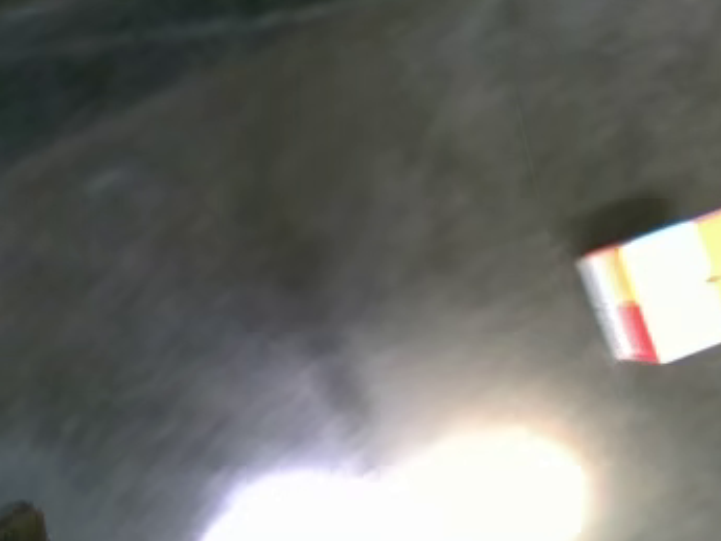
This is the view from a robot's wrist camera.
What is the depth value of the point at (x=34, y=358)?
30.9cm
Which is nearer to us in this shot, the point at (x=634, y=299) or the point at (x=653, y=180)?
The point at (x=634, y=299)
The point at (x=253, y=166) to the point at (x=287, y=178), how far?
1.6cm
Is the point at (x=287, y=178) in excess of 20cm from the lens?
Yes
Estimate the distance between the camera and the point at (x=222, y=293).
31.4cm
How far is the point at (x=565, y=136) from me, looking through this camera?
32.8cm
